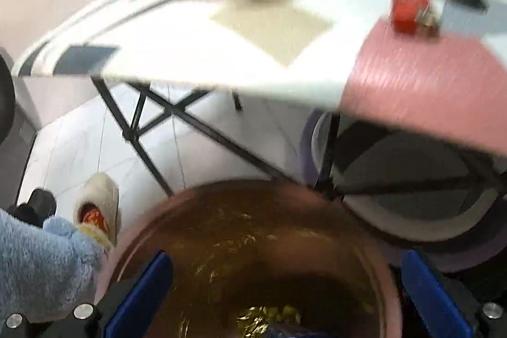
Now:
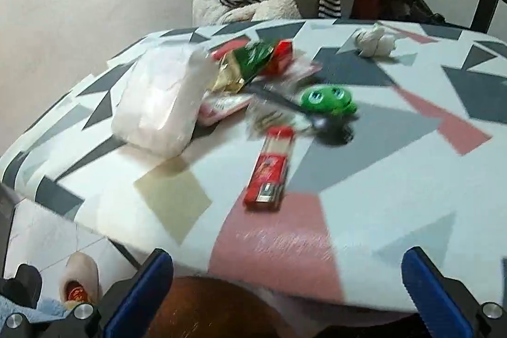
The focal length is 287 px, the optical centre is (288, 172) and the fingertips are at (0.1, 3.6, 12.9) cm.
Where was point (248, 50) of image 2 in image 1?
out of view
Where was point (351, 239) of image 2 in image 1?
out of view
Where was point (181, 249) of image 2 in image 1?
[291, 71]
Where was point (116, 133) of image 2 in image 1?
out of view
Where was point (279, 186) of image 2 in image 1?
[436, 17]
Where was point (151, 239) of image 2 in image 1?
[238, 66]
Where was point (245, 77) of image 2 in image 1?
out of view
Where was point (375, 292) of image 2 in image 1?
out of view
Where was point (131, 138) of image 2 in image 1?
out of view
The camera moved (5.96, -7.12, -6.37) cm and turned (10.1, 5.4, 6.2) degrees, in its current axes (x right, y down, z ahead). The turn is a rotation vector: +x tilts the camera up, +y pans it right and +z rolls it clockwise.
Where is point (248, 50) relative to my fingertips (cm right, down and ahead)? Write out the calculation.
Match in image 1: out of view, so can't triangulate
Depth by eye ≈ 28.6 cm
Right of the camera ≈ -4.3 cm
Down from the camera ≈ -13.0 cm
From the fingertips = (right, down, depth) - fingertips = (-4.3, -13.0, 28.6) - (0.1, 3.6, 12.9) = (-4.4, -16.6, 15.7) cm
Between the fingers? no
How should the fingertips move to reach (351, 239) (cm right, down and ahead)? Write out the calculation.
Match in image 1: out of view, so can't triangulate
Depth by eye ≈ 16.4 cm
Right of the camera ≈ 3.8 cm
Down from the camera ≈ 4.0 cm
From the fingertips = (right, down, depth) - fingertips = (3.8, 4.0, 16.4) - (0.1, 3.6, 12.9) = (3.7, 0.4, 3.5) cm
Between the fingers? no
